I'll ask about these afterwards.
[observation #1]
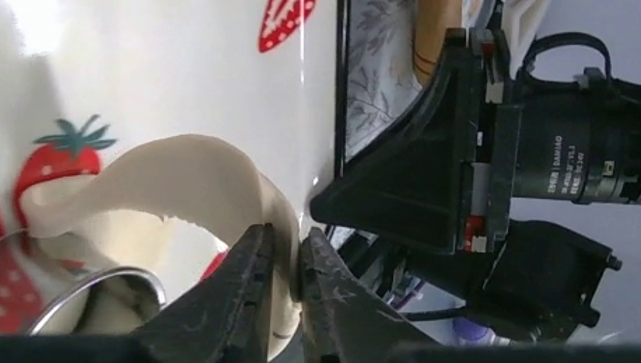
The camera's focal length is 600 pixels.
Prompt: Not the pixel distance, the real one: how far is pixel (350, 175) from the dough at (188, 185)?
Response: 17.7 centimeters

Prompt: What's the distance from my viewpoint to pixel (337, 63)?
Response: 31.0 centimeters

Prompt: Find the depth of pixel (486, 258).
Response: 46.5 centimeters

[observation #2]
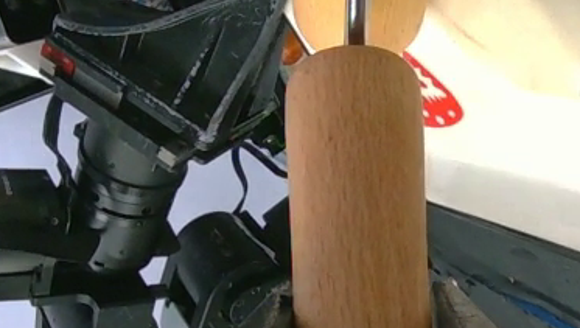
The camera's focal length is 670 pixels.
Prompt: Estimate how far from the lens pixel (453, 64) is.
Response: 22.8 centimeters

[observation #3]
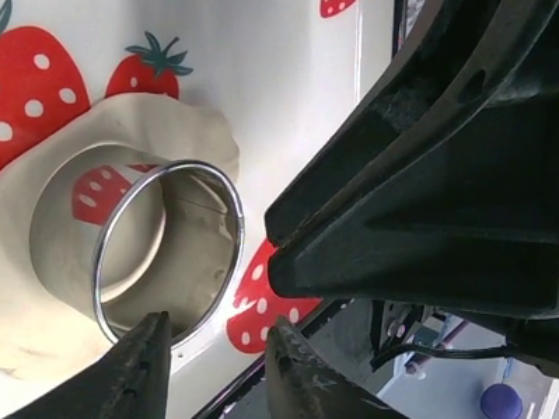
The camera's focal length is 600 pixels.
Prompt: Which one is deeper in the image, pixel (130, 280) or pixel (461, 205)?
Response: Pixel (130, 280)

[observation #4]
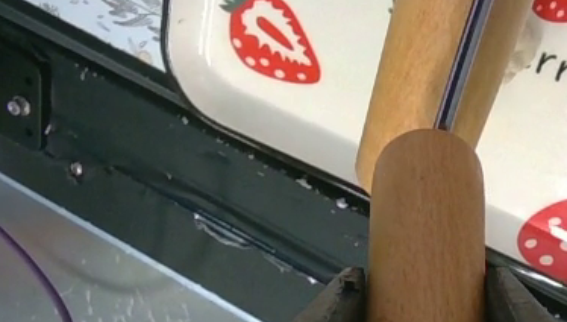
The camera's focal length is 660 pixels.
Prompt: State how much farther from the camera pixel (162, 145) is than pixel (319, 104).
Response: 7.9 centimeters

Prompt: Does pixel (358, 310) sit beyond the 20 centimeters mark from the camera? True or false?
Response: False

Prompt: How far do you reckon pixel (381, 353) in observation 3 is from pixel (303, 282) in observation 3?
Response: 28.7 centimeters

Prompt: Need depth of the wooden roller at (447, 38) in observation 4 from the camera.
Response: 18.2 centimeters

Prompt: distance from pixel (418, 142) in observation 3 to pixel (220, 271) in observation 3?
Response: 8.5 centimeters

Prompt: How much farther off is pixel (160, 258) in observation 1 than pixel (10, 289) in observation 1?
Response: 7.2 centimeters

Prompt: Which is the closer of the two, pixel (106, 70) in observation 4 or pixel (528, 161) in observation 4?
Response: Pixel (528, 161) in observation 4

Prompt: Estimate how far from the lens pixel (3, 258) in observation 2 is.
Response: 36.8 centimeters

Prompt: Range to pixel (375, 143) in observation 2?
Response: 12.7 centimeters

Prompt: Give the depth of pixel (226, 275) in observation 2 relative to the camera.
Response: 46.0 centimeters

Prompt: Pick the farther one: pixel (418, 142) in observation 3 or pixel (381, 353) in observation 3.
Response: Pixel (381, 353) in observation 3

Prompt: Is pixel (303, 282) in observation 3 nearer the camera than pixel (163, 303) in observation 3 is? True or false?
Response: True

